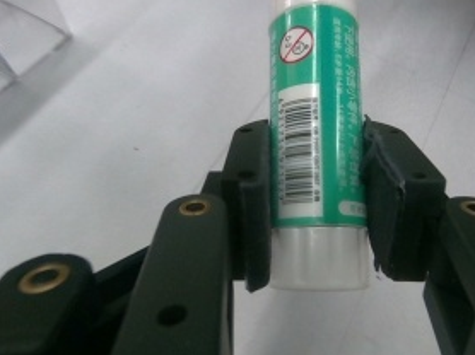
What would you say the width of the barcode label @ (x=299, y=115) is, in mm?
12 mm.
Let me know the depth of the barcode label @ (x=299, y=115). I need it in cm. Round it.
10 cm.
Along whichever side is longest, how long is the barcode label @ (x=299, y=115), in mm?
36 mm.
